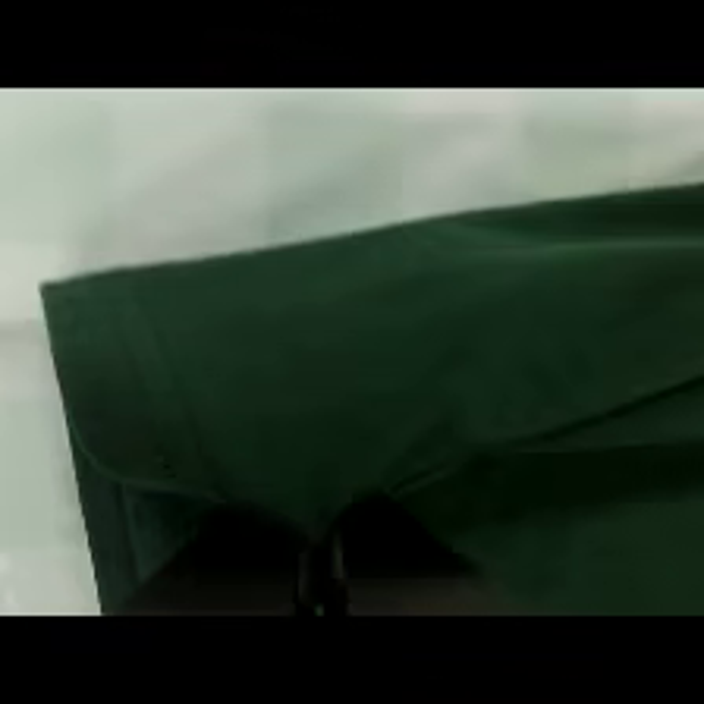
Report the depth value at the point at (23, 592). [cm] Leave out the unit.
19.2
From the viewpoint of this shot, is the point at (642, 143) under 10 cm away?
no
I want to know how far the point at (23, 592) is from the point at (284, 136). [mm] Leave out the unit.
136
